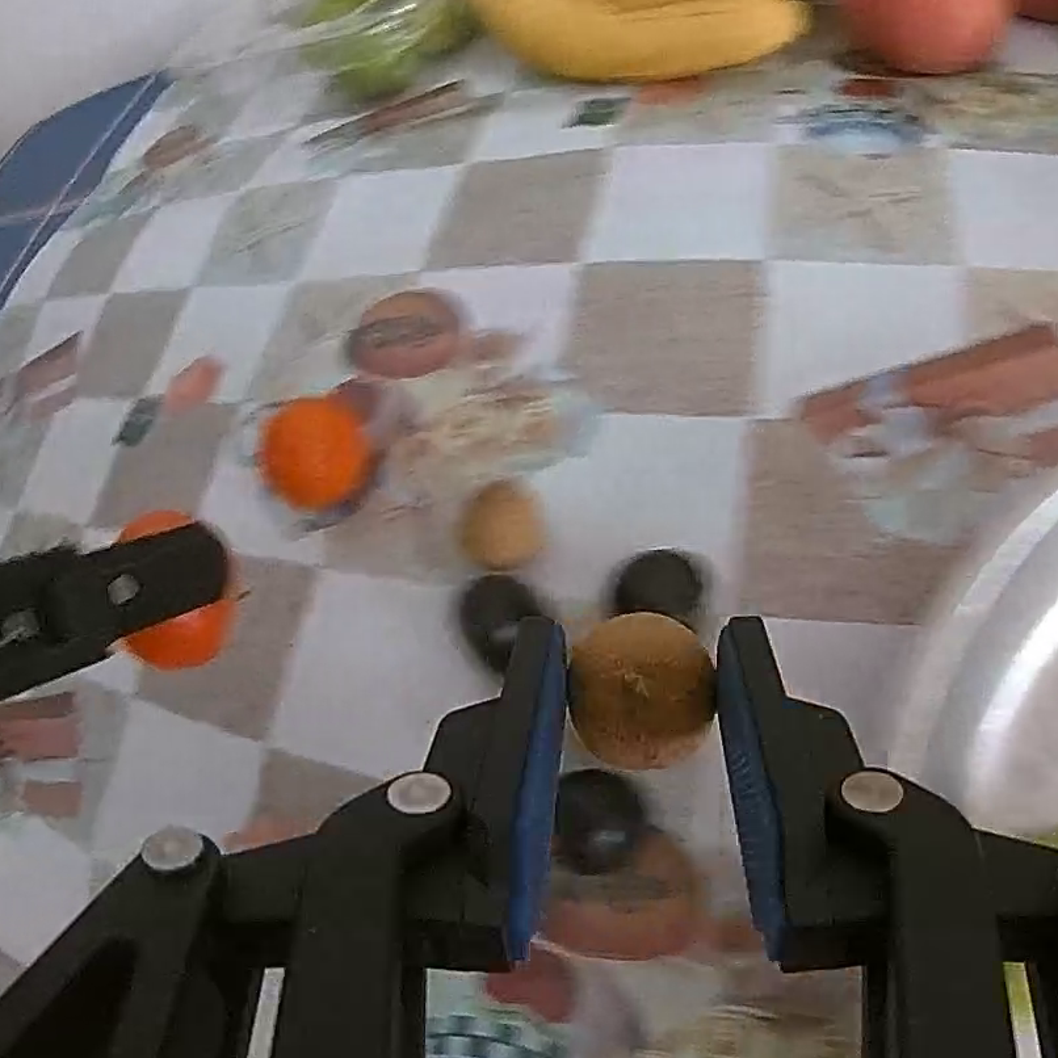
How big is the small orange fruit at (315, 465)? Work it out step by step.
Physical size: about 3.6 cm
Opposite edges: (315, 398), (315, 511)
Apparent size = 511 - 398 = 113 px
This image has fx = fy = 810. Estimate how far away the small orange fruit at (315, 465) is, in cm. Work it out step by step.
Distance from the camera = focal length * physical size / apparent size = 810 * 3.6 / 113 = 25.8 cm
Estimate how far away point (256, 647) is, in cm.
23.7
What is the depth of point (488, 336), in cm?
28.0
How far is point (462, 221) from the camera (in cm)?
31.4
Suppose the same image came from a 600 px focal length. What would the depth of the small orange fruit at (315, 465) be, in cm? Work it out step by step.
Distance from the camera = focal length * physical size / apparent size = 600 * 3.6 / 113 = 19.1 cm
